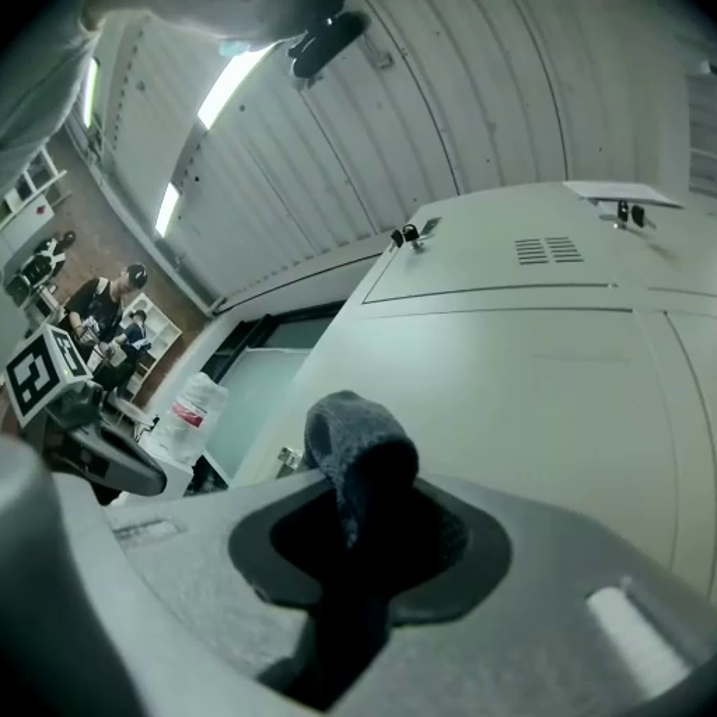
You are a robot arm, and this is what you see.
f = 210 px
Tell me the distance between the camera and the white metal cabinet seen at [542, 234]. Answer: Maybe 19.6cm.
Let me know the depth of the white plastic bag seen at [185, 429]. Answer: Depth: 85.1cm.
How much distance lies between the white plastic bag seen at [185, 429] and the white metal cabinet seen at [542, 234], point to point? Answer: They're about 145.9cm apart.
